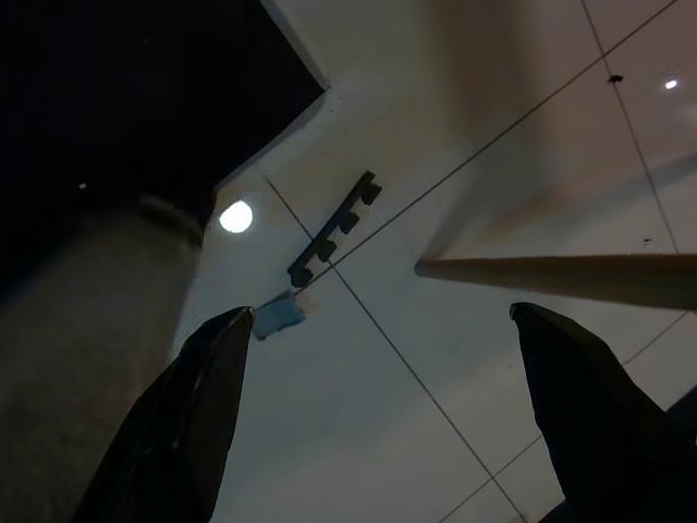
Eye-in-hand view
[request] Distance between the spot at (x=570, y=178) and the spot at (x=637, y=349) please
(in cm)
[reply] Somewhere around 37.8cm.
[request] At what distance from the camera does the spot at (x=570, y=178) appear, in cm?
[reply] Roughly 77.3cm.
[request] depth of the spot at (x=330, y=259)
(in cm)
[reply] Maybe 66.3cm.
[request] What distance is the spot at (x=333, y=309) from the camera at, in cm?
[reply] Depth: 67.4cm.
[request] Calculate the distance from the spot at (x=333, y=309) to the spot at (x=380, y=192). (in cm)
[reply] About 18.9cm apart.
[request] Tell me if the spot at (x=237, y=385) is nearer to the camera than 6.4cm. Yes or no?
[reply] no
